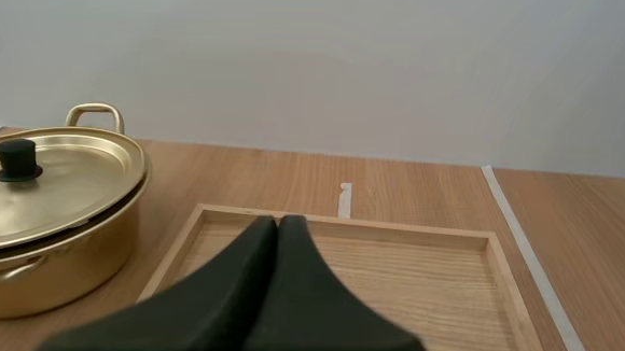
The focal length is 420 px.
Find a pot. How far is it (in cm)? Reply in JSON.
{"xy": [59, 227], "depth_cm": 25.3}
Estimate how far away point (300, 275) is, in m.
0.08
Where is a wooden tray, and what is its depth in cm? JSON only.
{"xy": [443, 283], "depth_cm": 31.6}
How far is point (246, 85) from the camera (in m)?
0.48
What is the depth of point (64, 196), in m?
0.29
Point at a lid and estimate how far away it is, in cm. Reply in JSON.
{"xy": [47, 179], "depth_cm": 30.1}
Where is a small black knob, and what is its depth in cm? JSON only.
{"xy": [16, 154], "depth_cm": 28.9}
